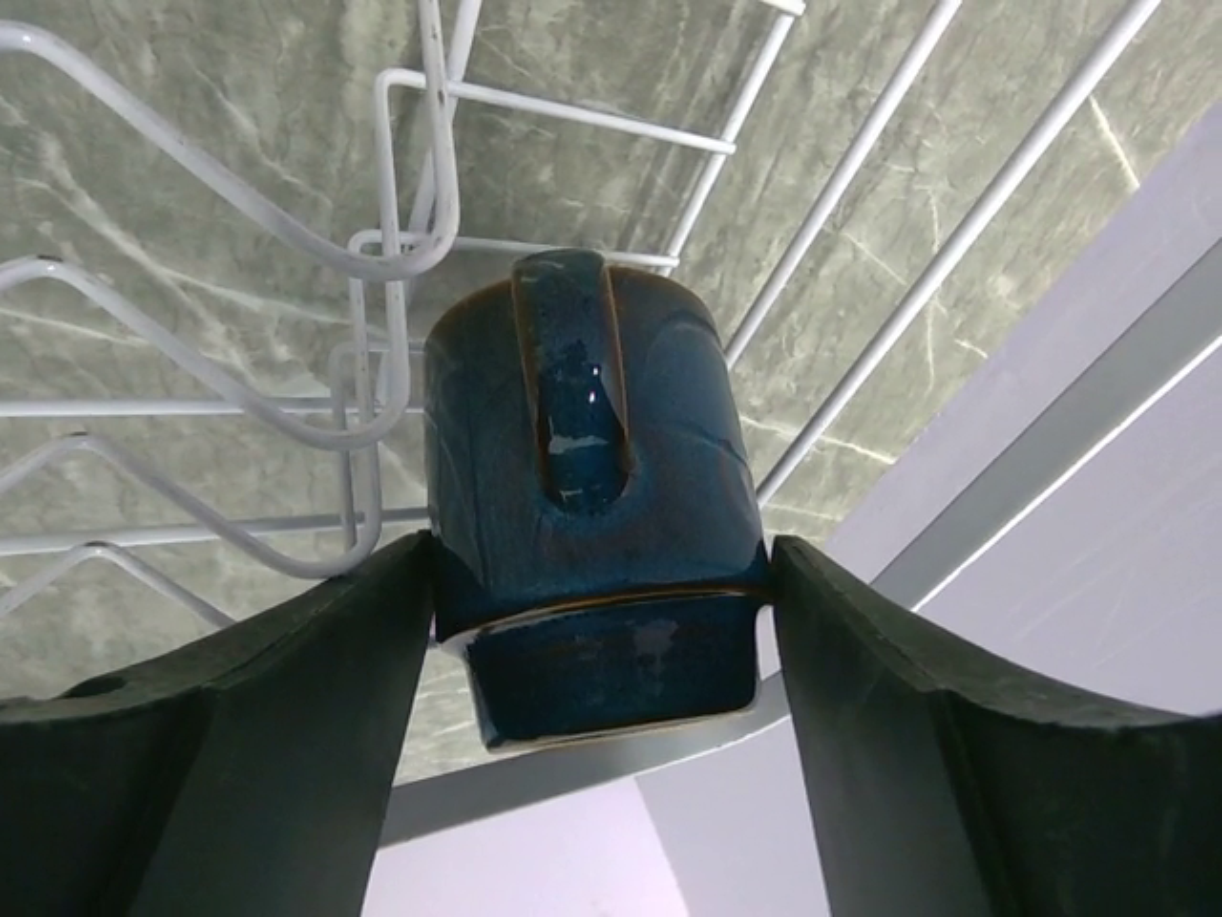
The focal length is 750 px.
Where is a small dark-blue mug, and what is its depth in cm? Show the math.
Position in the image: (583, 461)
Endpoints: (570, 251), (614, 732)
Size in pixels = sqrt((614 - 570)^2 + (732 - 251)^2) = 483 px
Physical size: about 7.8 cm
Distance = focal length * physical size / size in pixels = 750 * 7.8 / 483 = 12.1 cm
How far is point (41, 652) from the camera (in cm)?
23.9
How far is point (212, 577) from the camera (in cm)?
24.2
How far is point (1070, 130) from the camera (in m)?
0.233
